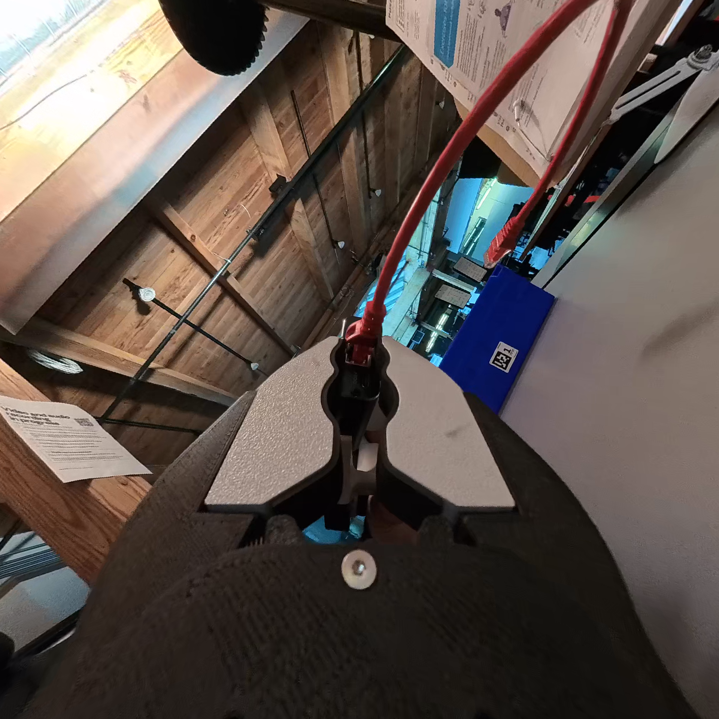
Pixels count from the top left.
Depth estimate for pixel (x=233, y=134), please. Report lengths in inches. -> 108.8 in
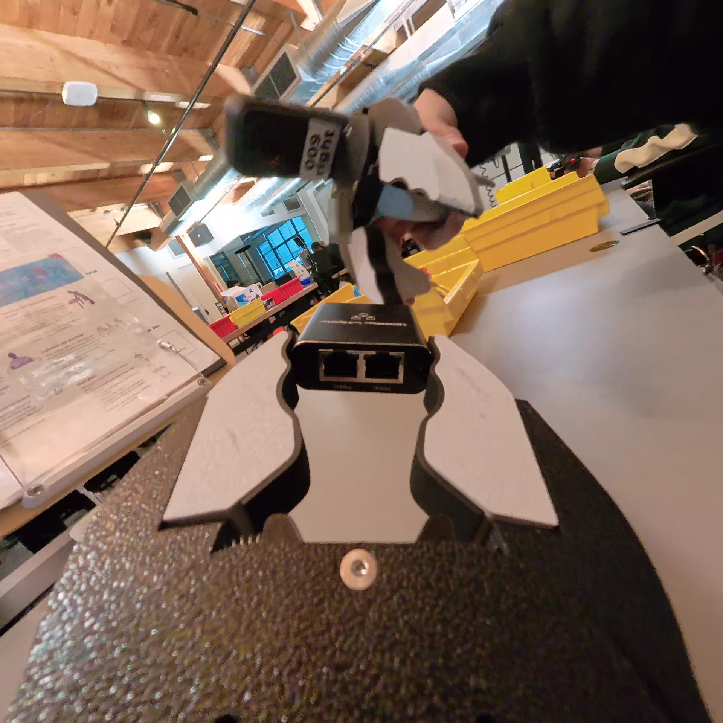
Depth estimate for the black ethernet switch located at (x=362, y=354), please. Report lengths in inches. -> 4.5 in
